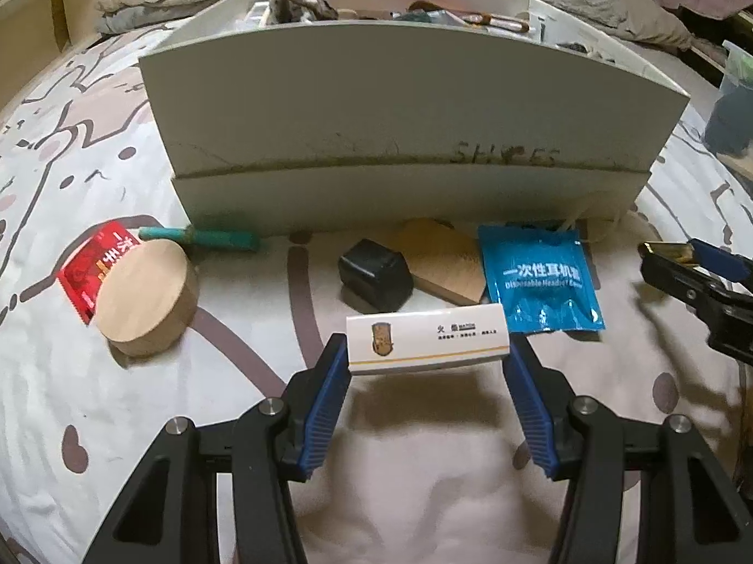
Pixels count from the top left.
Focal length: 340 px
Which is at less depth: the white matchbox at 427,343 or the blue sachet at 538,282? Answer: Looking at the white matchbox at 427,343 and the blue sachet at 538,282, the camera sits closer to the white matchbox.
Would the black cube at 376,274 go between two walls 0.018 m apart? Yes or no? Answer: No
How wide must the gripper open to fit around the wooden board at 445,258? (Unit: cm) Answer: In reality, the wooden board at 445,258 is 5.6 cm wide.
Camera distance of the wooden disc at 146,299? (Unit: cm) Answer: The wooden disc at 146,299 is at a depth of 12.1 cm.
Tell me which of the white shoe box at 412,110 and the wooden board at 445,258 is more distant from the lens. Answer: Between the white shoe box at 412,110 and the wooden board at 445,258, the one lying at greater depth is the wooden board.
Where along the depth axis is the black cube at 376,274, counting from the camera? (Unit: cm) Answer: The black cube at 376,274 sits 14.8 cm from the camera.
